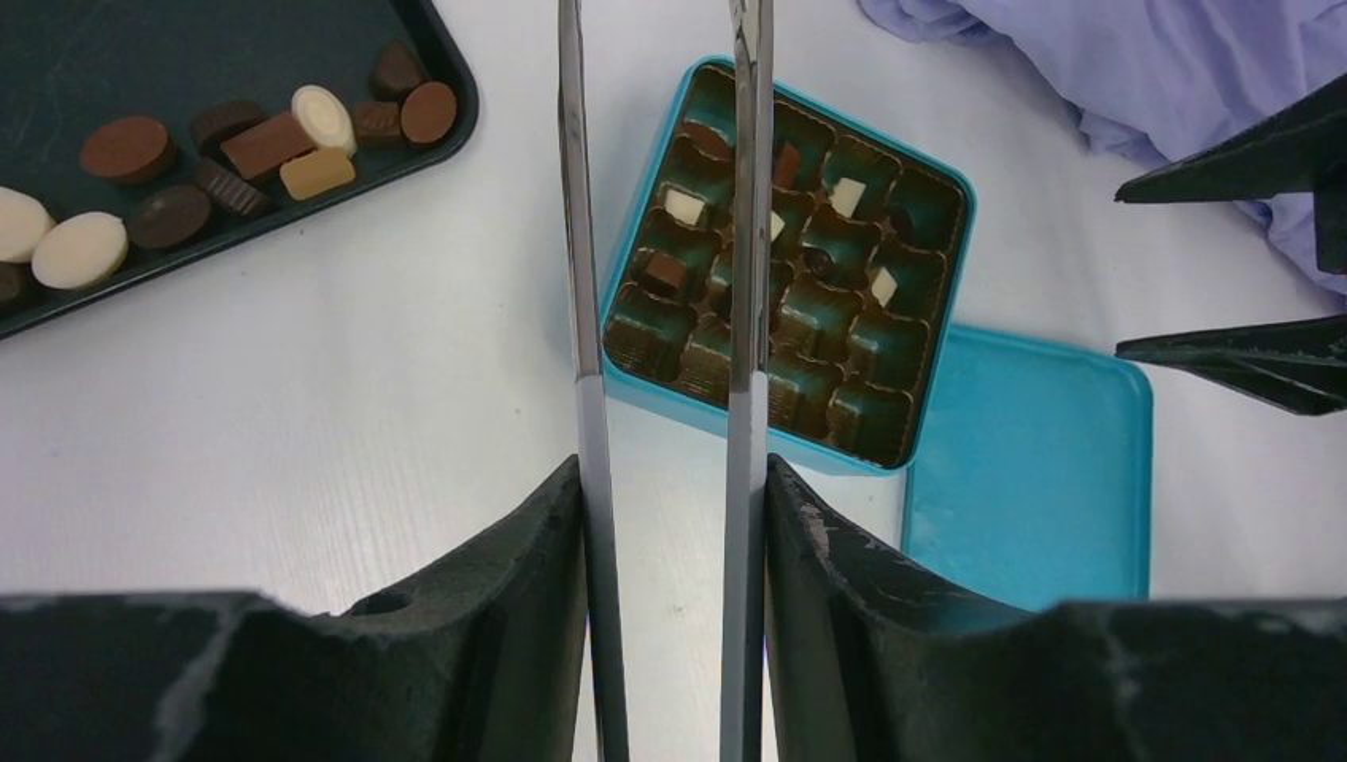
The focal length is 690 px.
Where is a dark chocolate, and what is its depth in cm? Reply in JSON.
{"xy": [231, 118], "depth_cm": 32.2}
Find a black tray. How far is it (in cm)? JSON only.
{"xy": [105, 59], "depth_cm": 32.8}
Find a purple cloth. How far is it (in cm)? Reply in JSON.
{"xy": [1176, 70], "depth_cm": 44.9}
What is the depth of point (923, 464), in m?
0.424
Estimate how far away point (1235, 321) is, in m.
0.518
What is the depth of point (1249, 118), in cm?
47.3
